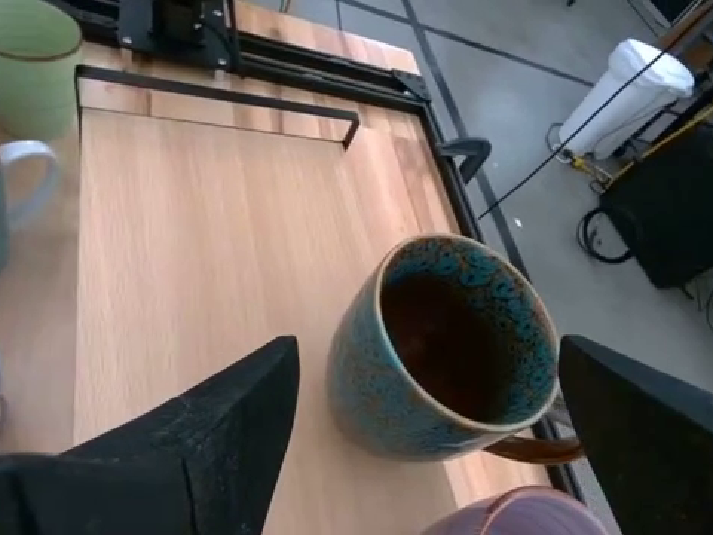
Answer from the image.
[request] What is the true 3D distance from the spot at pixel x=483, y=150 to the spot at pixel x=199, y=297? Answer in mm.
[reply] 554mm
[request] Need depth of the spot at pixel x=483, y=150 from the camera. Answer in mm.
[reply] 730mm
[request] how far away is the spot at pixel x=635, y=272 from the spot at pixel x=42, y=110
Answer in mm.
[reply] 2510mm
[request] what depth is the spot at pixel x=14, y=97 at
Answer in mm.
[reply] 435mm
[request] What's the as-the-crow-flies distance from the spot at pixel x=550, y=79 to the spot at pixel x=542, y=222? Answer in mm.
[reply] 1501mm
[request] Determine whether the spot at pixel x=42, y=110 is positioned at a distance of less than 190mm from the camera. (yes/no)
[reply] no
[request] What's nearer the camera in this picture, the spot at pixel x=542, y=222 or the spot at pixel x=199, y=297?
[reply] the spot at pixel x=199, y=297
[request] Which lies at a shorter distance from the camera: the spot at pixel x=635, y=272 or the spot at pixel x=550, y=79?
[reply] the spot at pixel x=635, y=272
